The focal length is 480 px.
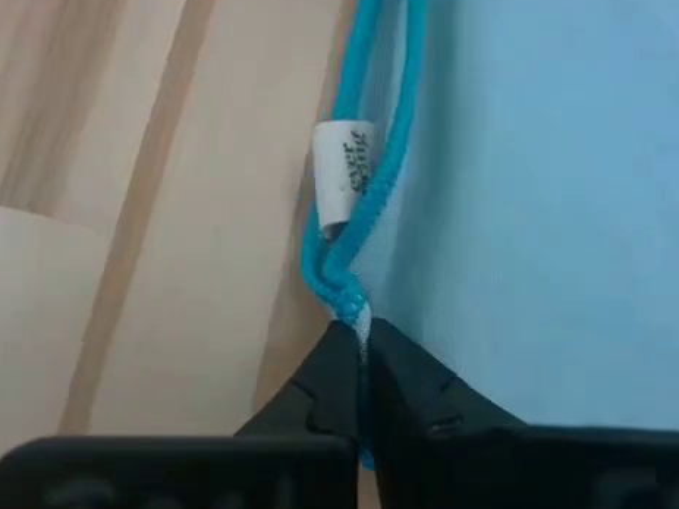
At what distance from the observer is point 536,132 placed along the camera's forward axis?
0.135m

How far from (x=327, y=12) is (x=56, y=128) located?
0.266 ft

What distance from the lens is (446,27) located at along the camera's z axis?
0.451 feet

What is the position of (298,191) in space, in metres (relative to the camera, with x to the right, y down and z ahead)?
(-0.011, -0.016, 0.124)

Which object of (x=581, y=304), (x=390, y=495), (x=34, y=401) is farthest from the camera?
(x=581, y=304)

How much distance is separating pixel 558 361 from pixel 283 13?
0.119m

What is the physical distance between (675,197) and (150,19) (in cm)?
15.3

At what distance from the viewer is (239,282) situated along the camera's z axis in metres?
0.117

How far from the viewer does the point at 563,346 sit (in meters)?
0.124

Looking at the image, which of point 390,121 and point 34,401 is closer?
point 34,401

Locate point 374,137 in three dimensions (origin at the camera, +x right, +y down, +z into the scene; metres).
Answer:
(0.009, -0.031, 0.126)

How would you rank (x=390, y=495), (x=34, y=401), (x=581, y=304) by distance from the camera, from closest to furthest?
(x=390, y=495) < (x=34, y=401) < (x=581, y=304)

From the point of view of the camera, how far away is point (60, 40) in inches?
4.92

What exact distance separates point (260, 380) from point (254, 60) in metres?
0.085

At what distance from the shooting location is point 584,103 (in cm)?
13.9

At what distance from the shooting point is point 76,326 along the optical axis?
0.111 meters

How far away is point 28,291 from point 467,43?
134 mm

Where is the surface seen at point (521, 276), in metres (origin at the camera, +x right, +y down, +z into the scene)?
(0.046, 0.006, 0.126)

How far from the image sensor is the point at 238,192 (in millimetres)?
122

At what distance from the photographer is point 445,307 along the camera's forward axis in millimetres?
121

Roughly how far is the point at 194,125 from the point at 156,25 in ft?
0.106

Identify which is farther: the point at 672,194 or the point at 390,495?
the point at 672,194

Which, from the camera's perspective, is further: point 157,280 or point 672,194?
point 672,194
